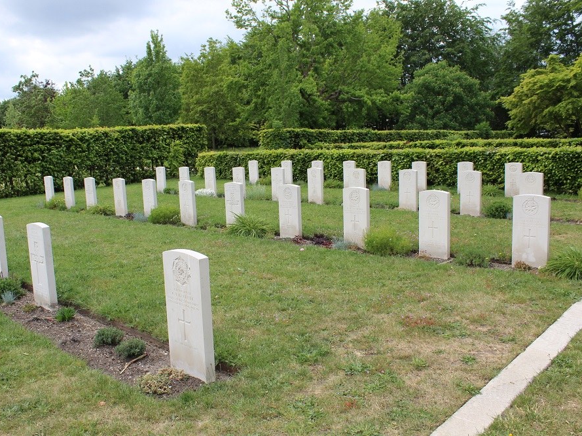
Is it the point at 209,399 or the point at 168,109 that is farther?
the point at 168,109

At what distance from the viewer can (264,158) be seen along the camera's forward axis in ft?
64.8

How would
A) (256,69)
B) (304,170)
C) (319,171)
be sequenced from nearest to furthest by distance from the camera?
(319,171), (304,170), (256,69)

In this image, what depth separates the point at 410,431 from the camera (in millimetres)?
3350

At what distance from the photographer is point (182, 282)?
4290 mm

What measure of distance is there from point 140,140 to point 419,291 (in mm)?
19160

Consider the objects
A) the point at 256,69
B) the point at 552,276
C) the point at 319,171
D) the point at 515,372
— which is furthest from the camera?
the point at 256,69

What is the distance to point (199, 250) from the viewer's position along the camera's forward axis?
8.57 metres

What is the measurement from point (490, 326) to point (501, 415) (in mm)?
1719

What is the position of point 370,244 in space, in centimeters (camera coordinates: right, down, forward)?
(128, 44, 810)

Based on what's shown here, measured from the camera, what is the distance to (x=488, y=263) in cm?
728

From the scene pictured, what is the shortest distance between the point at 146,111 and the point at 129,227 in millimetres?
22845

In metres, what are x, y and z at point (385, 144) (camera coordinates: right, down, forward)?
(3.92, -3.06, 20.72)

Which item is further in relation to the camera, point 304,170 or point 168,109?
point 168,109

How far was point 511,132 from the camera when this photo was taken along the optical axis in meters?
36.3

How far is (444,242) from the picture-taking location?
7.78m

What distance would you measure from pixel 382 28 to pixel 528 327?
37143mm

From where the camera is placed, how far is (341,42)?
32.1 meters

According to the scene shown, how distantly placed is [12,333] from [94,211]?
27.8 ft

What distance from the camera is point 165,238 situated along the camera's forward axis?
31.5ft

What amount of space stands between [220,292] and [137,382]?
2224 mm

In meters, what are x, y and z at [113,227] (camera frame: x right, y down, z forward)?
(-4.00, 0.21, 11.10)

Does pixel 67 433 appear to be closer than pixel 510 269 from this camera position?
Yes
